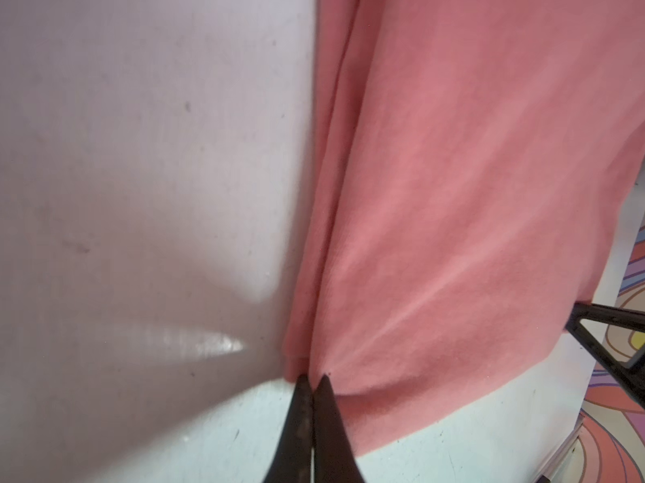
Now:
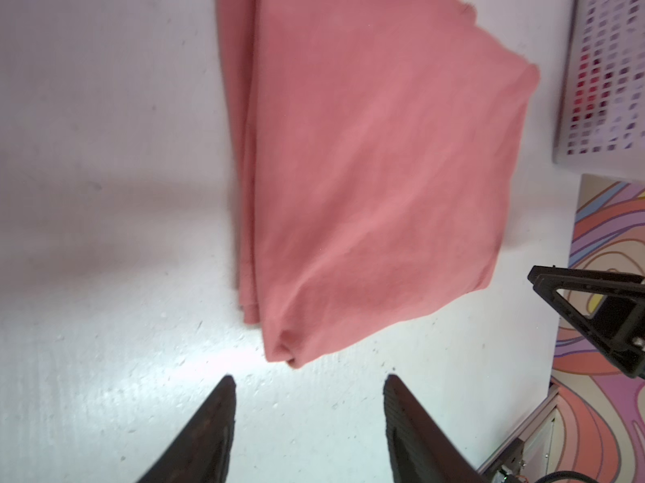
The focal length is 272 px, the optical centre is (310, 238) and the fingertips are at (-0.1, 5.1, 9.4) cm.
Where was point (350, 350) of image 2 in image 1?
[417, 432]
